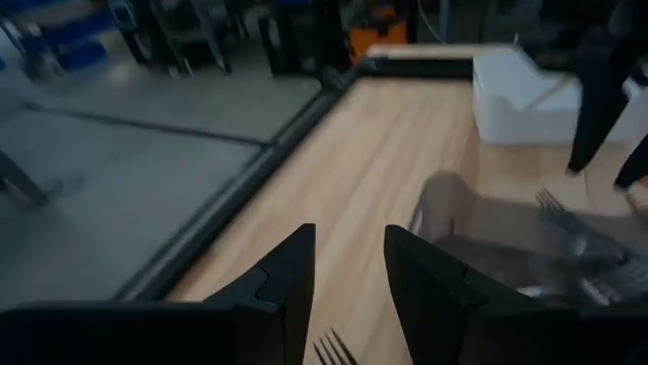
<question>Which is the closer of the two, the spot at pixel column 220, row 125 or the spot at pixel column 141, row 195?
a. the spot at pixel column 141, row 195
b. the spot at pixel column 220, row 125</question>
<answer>a. the spot at pixel column 141, row 195</answer>
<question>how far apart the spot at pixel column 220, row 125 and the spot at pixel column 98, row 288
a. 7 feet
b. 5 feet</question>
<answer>b. 5 feet</answer>
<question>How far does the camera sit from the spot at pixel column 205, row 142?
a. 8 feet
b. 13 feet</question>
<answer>a. 8 feet</answer>
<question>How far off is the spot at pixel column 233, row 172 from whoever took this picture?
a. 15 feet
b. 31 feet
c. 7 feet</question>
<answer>c. 7 feet</answer>
